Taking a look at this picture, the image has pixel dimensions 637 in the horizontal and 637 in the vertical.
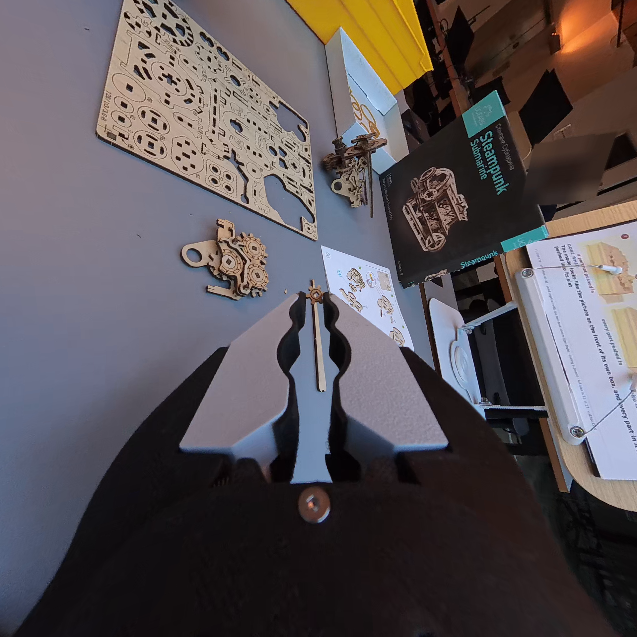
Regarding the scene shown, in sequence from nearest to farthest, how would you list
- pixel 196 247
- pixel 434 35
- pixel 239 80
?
pixel 196 247 → pixel 239 80 → pixel 434 35

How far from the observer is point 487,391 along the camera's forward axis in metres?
1.21

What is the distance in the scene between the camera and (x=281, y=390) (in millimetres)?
79

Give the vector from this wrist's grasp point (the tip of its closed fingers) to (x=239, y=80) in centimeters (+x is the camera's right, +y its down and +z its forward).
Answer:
(-7.4, -21.5, 10.3)

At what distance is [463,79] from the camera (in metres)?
2.03

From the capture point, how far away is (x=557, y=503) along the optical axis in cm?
357.9

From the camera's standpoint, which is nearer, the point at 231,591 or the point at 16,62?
the point at 231,591

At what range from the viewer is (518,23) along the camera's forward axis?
4428mm

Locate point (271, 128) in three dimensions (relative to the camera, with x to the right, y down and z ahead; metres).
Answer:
(-0.048, -0.194, 0.273)

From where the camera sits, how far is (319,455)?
0.701 ft

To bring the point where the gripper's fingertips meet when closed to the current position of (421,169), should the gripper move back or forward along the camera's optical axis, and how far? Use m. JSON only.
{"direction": "forward", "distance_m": 0.232}

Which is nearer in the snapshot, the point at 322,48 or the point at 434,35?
the point at 322,48

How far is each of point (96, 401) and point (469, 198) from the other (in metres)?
0.41

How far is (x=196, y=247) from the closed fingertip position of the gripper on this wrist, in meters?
0.09

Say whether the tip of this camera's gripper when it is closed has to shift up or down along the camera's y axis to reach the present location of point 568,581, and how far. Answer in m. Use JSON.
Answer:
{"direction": "down", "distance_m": 0.057}

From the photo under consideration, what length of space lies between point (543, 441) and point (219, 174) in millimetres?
1739

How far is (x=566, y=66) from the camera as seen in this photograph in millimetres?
4200

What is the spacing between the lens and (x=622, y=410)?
0.29 metres

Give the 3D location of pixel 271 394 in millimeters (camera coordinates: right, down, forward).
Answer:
(-14, 22, 78)

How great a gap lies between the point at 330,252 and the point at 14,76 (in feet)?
0.77

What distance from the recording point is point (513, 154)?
0.30 metres

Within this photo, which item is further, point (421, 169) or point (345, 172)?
point (421, 169)

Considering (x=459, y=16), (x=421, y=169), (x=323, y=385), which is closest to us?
(x=323, y=385)

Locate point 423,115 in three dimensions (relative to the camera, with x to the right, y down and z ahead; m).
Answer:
(0.876, -1.695, 2.236)

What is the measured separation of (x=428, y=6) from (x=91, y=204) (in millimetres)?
3109

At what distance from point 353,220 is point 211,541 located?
0.35 metres

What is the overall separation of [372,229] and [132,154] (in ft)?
0.94
